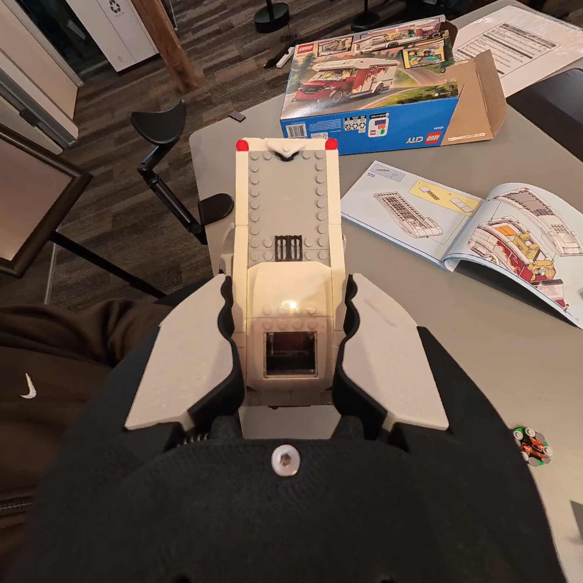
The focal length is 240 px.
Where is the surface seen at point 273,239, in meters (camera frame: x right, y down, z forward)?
(-0.011, -0.030, 0.142)

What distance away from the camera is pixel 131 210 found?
6.034 feet

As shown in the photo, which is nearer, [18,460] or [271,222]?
[271,222]

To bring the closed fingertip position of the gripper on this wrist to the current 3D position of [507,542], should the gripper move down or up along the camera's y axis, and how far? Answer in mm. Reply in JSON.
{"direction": "down", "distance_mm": 52}

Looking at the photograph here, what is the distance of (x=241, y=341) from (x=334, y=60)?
1.765 feet

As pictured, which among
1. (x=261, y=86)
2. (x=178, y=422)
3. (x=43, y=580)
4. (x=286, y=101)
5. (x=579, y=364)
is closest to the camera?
(x=43, y=580)

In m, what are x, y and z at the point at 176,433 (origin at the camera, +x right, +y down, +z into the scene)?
(-0.028, 0.035, 0.060)

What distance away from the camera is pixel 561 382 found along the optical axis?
0.848 feet

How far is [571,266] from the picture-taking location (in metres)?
0.280

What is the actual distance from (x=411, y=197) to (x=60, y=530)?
44.5 centimetres

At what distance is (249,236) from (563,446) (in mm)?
357

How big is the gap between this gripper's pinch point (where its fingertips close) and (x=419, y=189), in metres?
0.345

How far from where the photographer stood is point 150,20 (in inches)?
75.74

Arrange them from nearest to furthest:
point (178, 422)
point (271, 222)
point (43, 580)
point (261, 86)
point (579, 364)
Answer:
1. point (43, 580)
2. point (178, 422)
3. point (271, 222)
4. point (579, 364)
5. point (261, 86)

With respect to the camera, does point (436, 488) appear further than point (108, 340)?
No

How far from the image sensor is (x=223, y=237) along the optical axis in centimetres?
43.3

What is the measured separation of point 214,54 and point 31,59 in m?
1.728

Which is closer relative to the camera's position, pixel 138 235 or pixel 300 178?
pixel 300 178

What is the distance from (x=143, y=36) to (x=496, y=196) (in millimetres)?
3967

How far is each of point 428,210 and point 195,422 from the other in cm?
40.8

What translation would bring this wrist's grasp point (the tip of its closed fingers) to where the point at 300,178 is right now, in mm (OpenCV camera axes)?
(7, -59, 3)

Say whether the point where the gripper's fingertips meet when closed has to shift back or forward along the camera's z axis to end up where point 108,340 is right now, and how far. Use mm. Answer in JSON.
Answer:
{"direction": "forward", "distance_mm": 203}

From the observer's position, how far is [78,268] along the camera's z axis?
5.627 feet

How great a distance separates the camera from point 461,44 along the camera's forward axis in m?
0.493

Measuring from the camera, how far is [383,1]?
2229 millimetres

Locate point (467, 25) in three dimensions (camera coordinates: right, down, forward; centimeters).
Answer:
(36.7, -55.6, 51.0)

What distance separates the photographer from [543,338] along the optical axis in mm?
277
